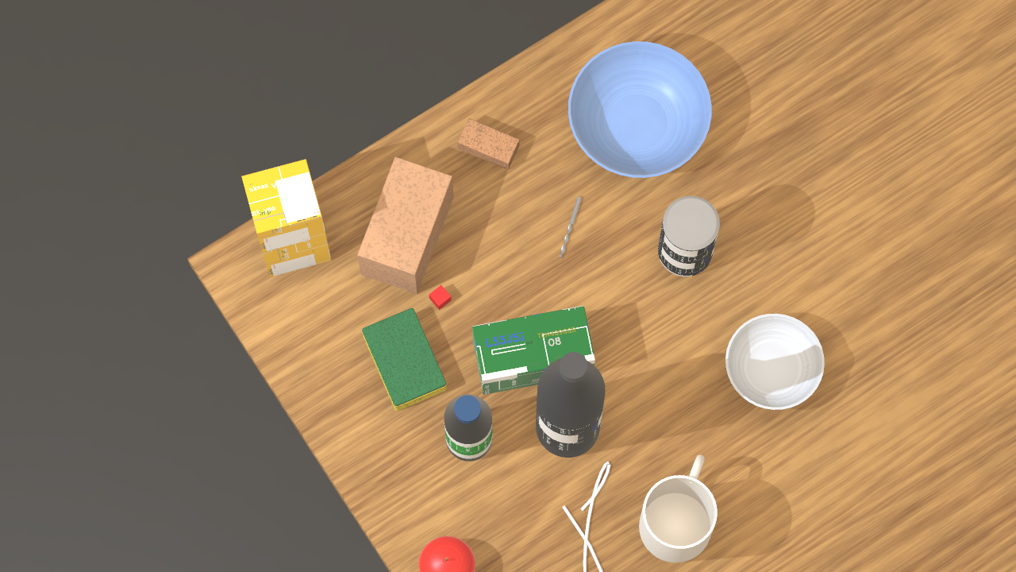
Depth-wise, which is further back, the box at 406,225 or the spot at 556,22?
The spot at 556,22

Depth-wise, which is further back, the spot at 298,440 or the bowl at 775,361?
The spot at 298,440

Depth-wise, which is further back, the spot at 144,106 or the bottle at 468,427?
The spot at 144,106

